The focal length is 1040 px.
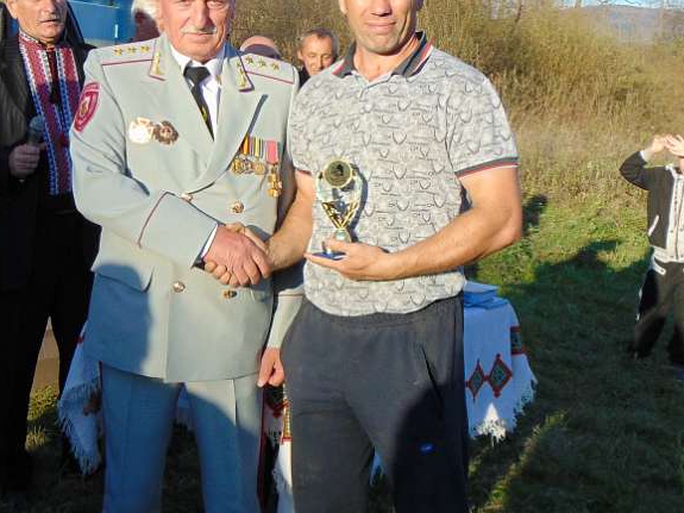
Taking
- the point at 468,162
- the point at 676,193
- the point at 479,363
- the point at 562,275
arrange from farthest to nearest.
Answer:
the point at 562,275, the point at 676,193, the point at 479,363, the point at 468,162

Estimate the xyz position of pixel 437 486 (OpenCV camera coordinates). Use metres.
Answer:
(0.22, 0.53, 2.49)

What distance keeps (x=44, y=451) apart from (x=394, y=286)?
7.84ft

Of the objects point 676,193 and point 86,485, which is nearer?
point 86,485

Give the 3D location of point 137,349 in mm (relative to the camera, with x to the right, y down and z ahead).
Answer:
(-515, 233, 2588)

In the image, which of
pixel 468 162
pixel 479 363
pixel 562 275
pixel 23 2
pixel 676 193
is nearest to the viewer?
pixel 468 162

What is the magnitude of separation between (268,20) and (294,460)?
17006mm

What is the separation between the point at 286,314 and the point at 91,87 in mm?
790

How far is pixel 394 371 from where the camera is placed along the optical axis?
2466 millimetres

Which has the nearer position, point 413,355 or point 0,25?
point 413,355

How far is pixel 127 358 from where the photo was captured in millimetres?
2590

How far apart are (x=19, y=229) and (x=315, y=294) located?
60.4 inches

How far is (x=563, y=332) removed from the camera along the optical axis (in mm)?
7955

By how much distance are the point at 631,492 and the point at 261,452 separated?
223cm

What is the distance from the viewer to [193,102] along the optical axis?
8.54 feet

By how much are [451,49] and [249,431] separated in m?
16.3

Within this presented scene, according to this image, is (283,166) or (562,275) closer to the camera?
(283,166)

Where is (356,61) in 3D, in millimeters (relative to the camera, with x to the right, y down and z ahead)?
(34, -486, 2583)

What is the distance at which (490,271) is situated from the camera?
10257mm

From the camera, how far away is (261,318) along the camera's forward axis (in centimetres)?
269

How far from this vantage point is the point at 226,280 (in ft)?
8.05

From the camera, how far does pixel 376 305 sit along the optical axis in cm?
248

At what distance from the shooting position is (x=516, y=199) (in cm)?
240
